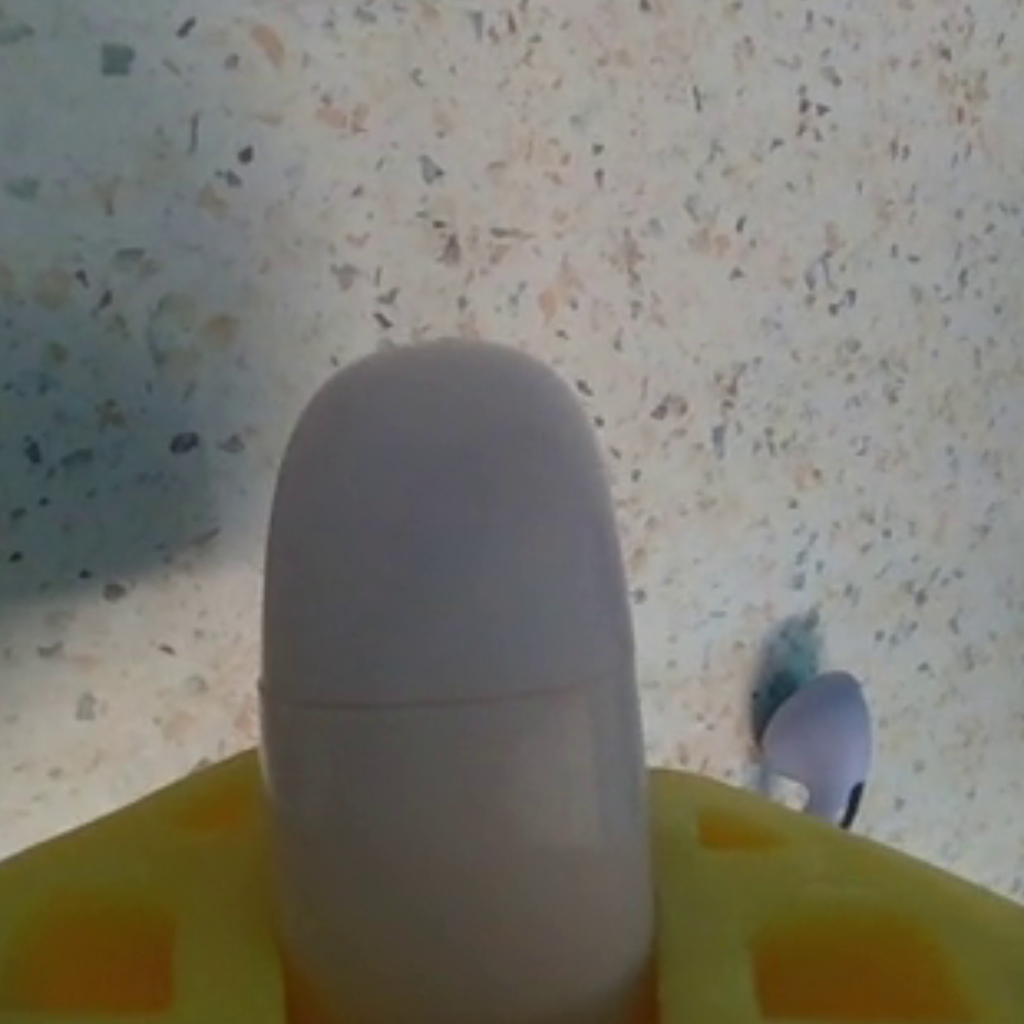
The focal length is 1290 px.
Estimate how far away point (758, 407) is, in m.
0.168
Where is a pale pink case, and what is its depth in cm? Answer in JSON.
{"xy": [447, 632], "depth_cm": 6.2}
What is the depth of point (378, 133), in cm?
12.5
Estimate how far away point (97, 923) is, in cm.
6.9
